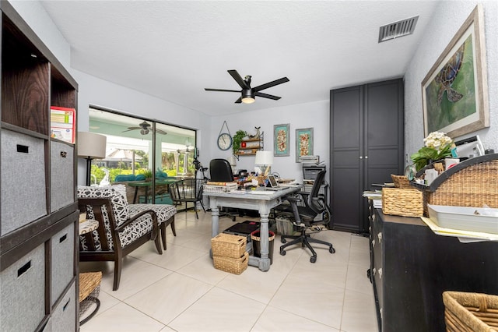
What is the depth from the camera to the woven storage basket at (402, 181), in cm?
164.0
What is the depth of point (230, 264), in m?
2.15
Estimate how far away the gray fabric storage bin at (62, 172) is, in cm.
99.3
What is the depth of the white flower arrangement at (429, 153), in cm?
134.5
